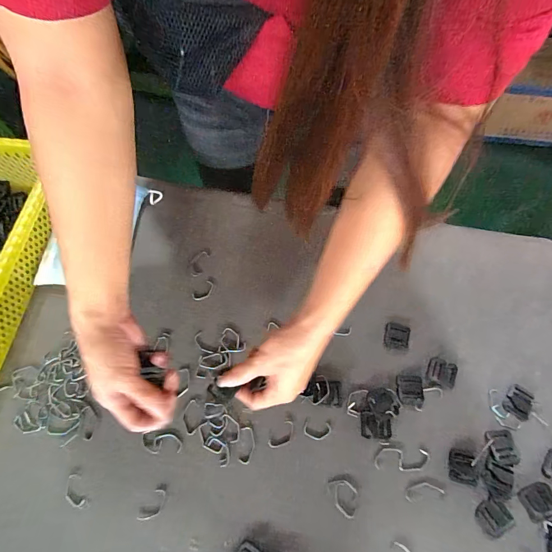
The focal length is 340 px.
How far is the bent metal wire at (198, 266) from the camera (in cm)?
48.1
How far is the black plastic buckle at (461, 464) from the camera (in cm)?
38.5
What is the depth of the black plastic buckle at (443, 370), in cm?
42.1
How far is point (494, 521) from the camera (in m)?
0.361
